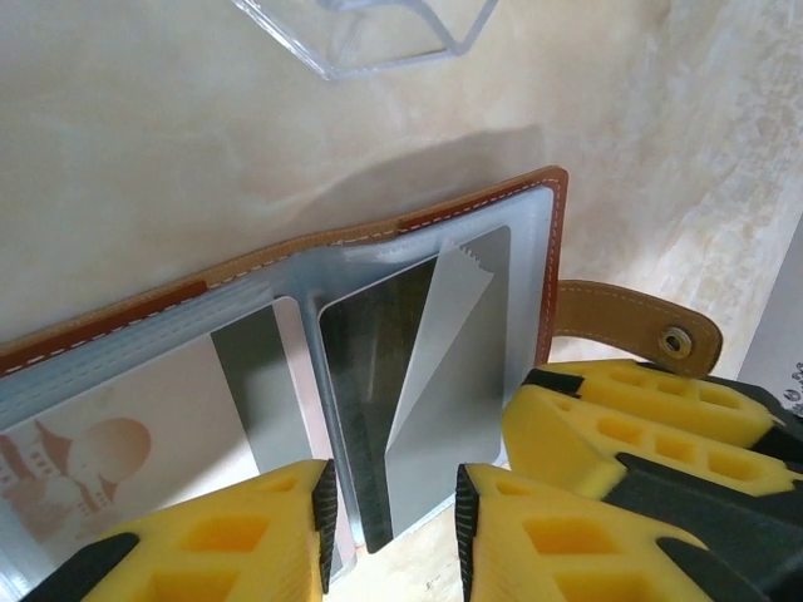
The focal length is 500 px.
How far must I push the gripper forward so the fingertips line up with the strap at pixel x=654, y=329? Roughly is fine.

about 6 cm

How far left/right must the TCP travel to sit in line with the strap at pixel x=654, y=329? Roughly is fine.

right by 8 cm

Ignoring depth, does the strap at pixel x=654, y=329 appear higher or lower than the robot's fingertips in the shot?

higher

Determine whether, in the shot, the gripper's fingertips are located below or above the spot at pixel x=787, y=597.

above

